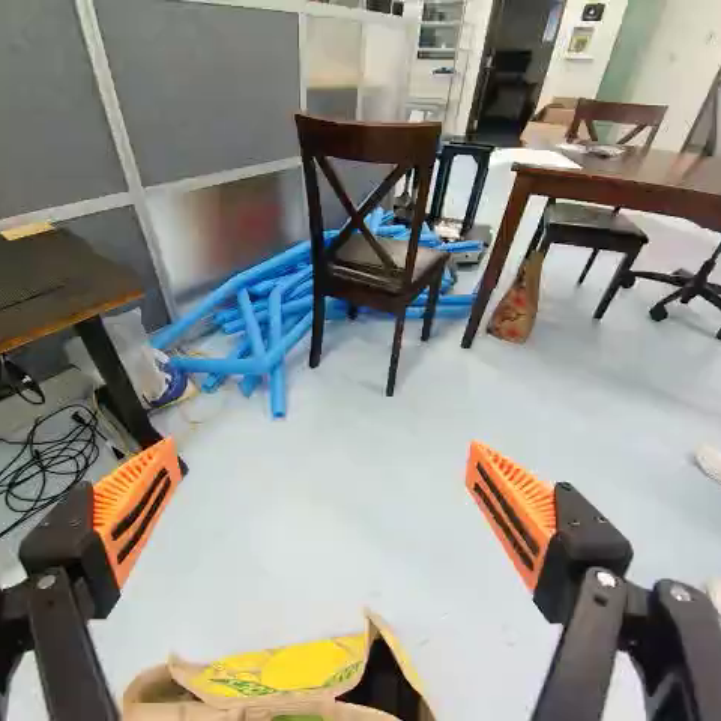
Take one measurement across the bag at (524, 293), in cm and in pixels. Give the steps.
Actual size ≈ 48.2 cm
Edges: (505, 338), (544, 251)
Size in the image = √((544 - 505)² + (338 - 251)²) = 95 px
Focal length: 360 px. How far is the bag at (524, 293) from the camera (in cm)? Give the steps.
Depth = focal length × actual size / size in the image = 360 × 48.2 / 95 = 182.7 cm
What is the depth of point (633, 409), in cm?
140.5
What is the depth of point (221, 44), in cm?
112.4
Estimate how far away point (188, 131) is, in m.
1.18
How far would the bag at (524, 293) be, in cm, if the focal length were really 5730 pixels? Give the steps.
Depth = focal length × actual size / size in the image = 5730 × 48.2 / 95 = 2907.2 cm
